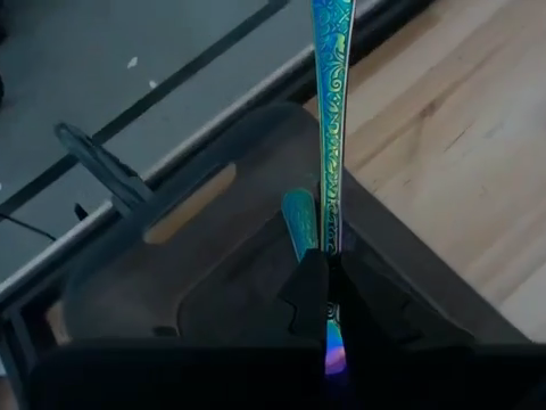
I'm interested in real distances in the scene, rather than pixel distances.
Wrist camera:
Quick check: how far is the spot at (2, 245) from the spot at (31, 136)?
44 centimeters.
For this image, is the spot at (147, 76) less than 80 centimeters away from the camera? Answer yes or no.
No.
Tell me the distance between the camera and the spot at (31, 136).
154 centimeters.
Give the depth of the spot at (464, 256) relative to the camera.
20 centimeters.
The spot at (135, 181) and the spot at (464, 256): distance?
21 centimeters.
Depth order question: does the spot at (2, 245) come after the spot at (135, 181) going away from the camera? Answer yes or no.
Yes.
Guess how far the spot at (311, 65) is from the lens.
26 centimeters.
